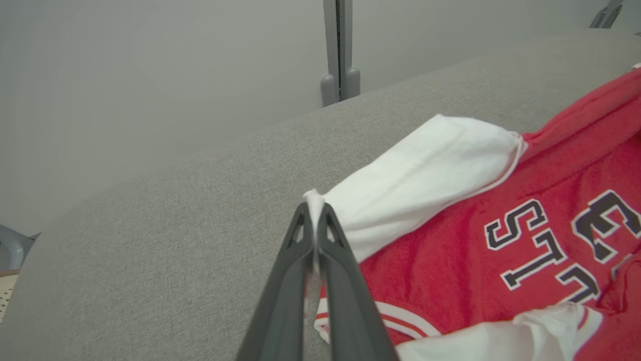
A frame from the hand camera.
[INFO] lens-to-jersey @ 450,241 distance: 8 inches
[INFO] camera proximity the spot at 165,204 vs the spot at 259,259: The spot at 259,259
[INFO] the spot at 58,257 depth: 10 inches
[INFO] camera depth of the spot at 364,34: 23 inches
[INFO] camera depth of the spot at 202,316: 8 inches
